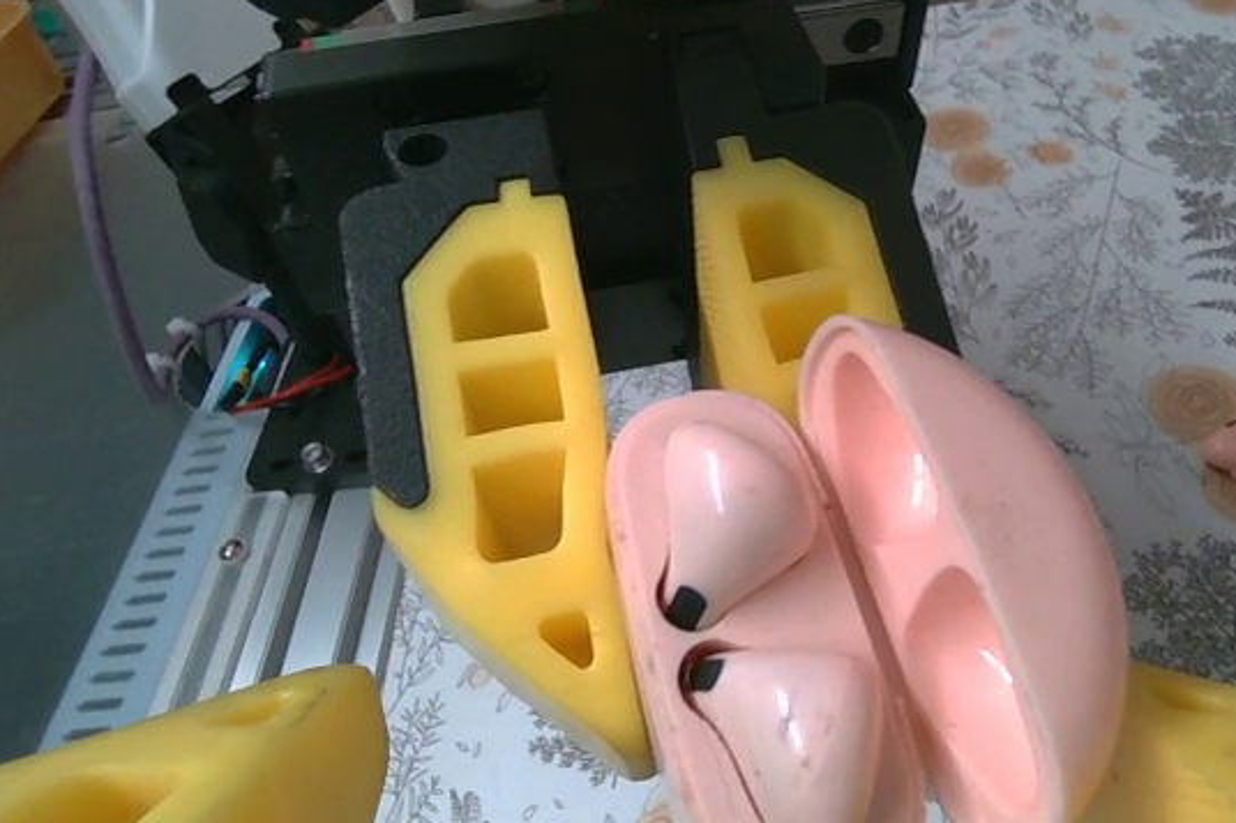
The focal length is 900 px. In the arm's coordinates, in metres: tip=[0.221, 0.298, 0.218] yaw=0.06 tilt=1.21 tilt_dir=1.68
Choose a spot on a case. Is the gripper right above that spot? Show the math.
Case: pixel (958, 570)
Going straight down, the gripper lands at: (716, 704)
Gap right in the picture ~ 0.023 m
Gap up in the picture ~ -0.001 m
Picture right, in the arm's axes = (cos(yaw), sin(yaw)) = (cos(0.06), sin(0.06)) = (0.998, 0.060)
Picture up, in the arm's axes = (-sin(yaw), cos(yaw)) = (-0.060, 0.998)
Move = gap right * picture right + gap up * picture up = 0.023 * (0.998, 0.060) + (-0.001) * (-0.060, 0.998) = (0.023, 0.000) m
New position = tip + move = (0.221, 0.298) + (0.023, 0.000) = (0.244, 0.298) m
Distance to move = sqrt(0.023**2 + 0.000**2) = 0.023 m
Lined up (within 0.02 m)? 0.023 >= 0.02, so no
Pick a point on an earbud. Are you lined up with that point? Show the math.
Earbud: pixel (741, 510)
Going straight down, the gripper lands at: (716, 704)
Gap right in the picture ~ 0.005 m
Gap up in the picture ~ 0.006 m
Picture right, in the arm's axes = (cos(yaw), sin(yaw)) = (cos(0.06), sin(0.06)) = (0.998, 0.060)
Picture up, in the arm's axes = (-sin(yaw), cos(yaw)) = (-0.060, 0.998)
Move = gap right * picture right + gap up * picture up = 0.005 * (0.998, 0.060) + 0.006 * (-0.060, 0.998) = (0.005, 0.006) m
New position = tip + move = (0.221, 0.298) + (0.005, 0.006) = (0.226, 0.304) m
Distance to move = sqrt(0.005**2 + 0.006**2) = 0.008 m
Lined up (within 0.02 m)? 0.008 < 0.02, so yes
